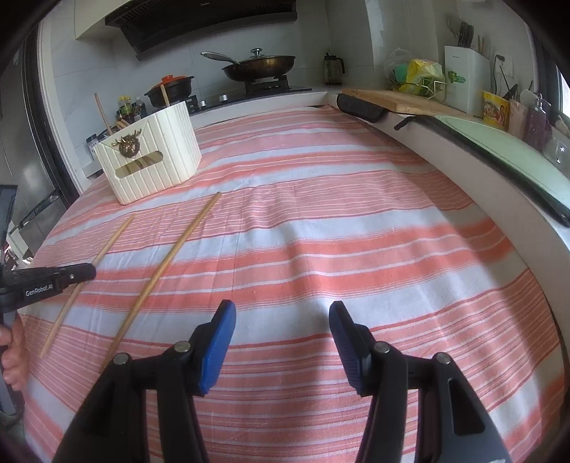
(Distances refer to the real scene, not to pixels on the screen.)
Q: Please compute the straight-line distance between point (372, 203) and point (346, 211).
A: about 0.032 meters
Q: Find the distance between point (258, 83) and the camera.
A: about 0.752 meters
Q: what's the real distance point (348, 226) to point (208, 288)
A: about 0.128 meters
Q: Tell me how far into the scene point (216, 262) sits, measured from the camera.
A: about 0.180 meters
